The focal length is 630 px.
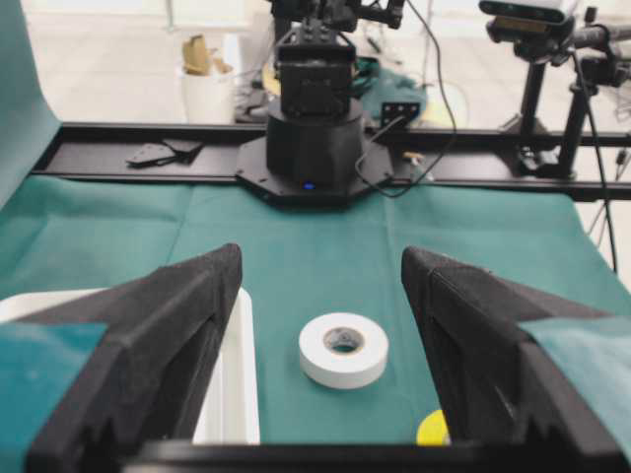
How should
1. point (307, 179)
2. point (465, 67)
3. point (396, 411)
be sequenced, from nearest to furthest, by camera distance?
point (396, 411), point (307, 179), point (465, 67)

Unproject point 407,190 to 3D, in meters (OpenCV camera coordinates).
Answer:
(0.133, -0.055, 0.819)

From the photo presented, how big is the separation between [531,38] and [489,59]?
285.2cm

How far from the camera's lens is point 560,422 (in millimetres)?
87

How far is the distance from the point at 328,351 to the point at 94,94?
2.780 metres

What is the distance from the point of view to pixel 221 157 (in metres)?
0.907

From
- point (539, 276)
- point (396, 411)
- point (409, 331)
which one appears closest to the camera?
point (396, 411)

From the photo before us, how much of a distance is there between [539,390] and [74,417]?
66 millimetres

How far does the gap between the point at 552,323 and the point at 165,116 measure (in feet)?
9.103

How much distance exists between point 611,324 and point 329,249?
60.9cm

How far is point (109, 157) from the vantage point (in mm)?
900

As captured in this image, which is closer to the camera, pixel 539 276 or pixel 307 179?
pixel 539 276

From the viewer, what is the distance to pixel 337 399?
509 mm

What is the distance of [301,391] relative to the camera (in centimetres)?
51.4

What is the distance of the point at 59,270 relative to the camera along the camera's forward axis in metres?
0.655

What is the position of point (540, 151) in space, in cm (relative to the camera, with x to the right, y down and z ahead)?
(35.7, -12.3, 94.9)

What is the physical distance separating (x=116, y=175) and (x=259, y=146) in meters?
0.202

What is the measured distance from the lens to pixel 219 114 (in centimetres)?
232.7

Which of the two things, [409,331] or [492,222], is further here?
[492,222]

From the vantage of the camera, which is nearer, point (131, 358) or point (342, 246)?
point (131, 358)

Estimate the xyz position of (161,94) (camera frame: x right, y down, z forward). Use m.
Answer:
(-0.692, -0.665, 3.012)

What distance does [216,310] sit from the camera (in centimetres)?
14.6

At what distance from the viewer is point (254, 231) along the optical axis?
0.737m
